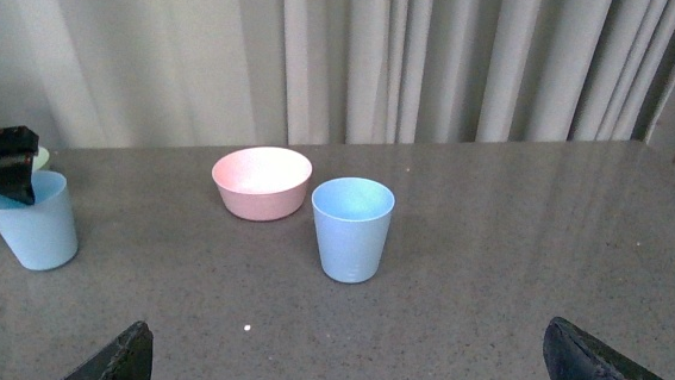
The cup at (x=352, y=207) — how far ahead of the fingertips along the approach axis in centimetres? Roughly is fine.
=> About 35 centimeters.
Am I to the right of the cup at (x=352, y=207), meaning I should slide left?
=> No.
